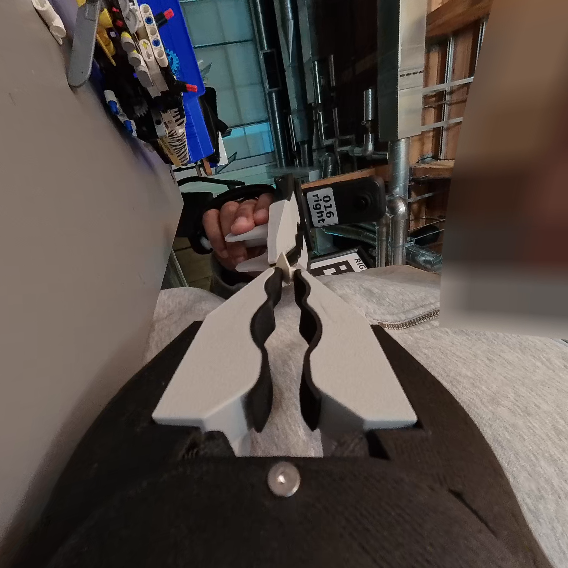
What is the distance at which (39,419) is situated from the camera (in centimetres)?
6.6

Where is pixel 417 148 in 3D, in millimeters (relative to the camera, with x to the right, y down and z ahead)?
(1579, -1580, 3242)

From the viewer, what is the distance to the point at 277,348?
7.19 inches

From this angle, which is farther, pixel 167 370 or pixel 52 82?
pixel 52 82

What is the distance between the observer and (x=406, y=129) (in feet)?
8.50

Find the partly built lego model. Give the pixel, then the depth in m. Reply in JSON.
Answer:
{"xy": [140, 61], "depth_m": 0.191}

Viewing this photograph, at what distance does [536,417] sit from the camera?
0.449 ft

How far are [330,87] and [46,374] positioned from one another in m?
5.20

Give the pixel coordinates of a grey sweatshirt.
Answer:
[453, 391]

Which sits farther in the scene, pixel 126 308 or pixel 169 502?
pixel 126 308

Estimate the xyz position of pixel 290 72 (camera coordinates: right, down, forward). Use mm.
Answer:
(112, -3604, 4811)

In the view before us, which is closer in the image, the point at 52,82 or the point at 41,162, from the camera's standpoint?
the point at 41,162

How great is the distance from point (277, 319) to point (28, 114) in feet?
0.58

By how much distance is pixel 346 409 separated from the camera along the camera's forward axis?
6.5 centimetres

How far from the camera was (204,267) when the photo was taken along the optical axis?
184.84 inches

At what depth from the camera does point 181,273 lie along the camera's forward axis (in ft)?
14.92

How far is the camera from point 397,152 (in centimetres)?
272.9

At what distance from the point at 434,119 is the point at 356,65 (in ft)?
4.50
